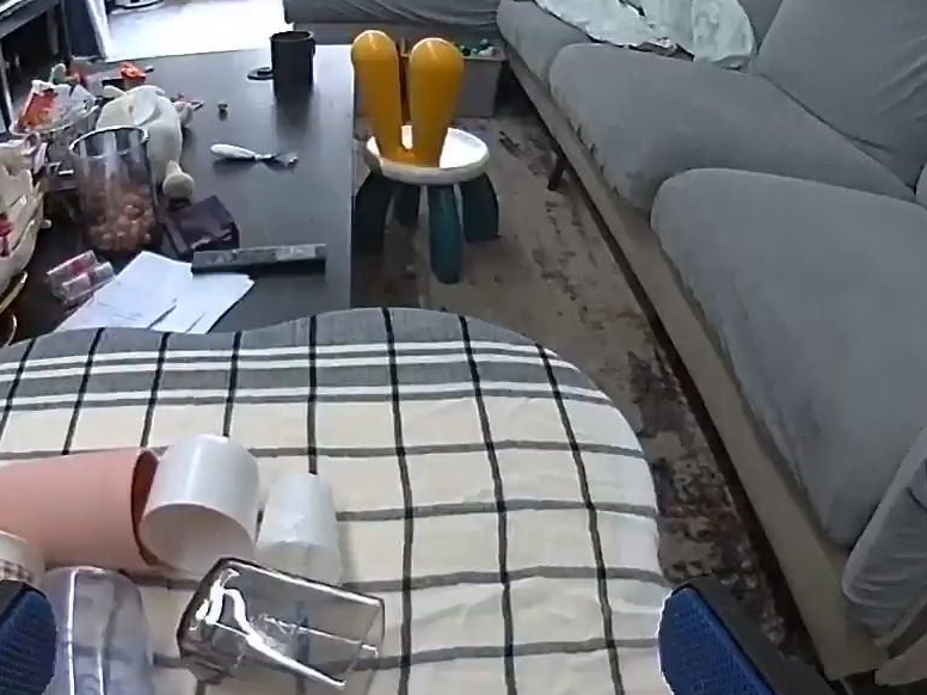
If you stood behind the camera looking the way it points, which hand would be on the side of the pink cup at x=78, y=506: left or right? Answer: left
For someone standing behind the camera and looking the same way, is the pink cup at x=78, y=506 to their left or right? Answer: left
